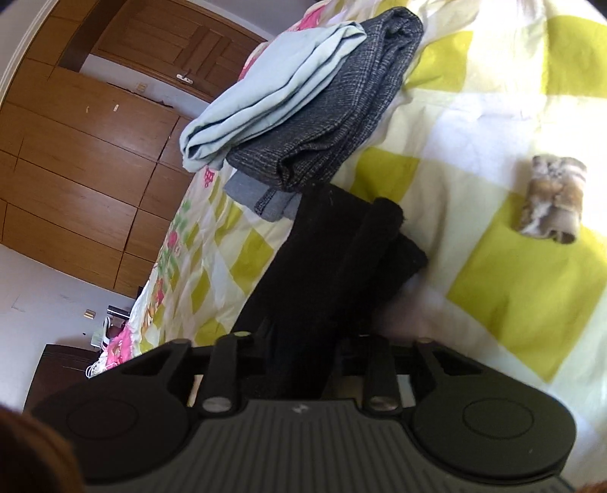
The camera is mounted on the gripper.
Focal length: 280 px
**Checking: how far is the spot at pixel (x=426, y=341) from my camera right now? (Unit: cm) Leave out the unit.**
9.0

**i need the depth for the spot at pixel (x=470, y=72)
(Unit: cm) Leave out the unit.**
12.2

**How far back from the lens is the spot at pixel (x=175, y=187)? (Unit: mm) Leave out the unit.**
2122

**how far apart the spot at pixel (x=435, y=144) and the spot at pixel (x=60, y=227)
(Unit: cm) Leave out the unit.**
272.0

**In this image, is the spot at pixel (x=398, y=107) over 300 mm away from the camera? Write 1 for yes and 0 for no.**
0

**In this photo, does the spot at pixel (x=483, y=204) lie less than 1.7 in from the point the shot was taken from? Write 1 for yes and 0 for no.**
0

